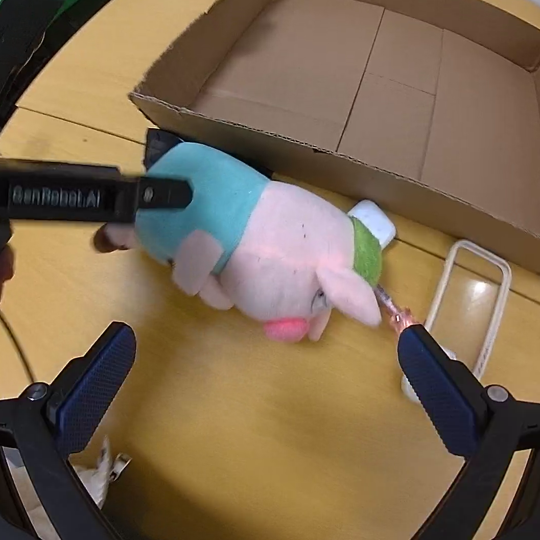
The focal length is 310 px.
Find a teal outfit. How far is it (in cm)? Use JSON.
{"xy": [227, 188], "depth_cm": 19.4}
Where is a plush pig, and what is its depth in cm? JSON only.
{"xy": [258, 245], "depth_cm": 18.3}
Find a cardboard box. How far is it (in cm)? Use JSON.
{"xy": [364, 79], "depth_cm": 31.5}
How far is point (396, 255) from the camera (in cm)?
25.8
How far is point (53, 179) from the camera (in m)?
0.093
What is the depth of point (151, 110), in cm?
24.8
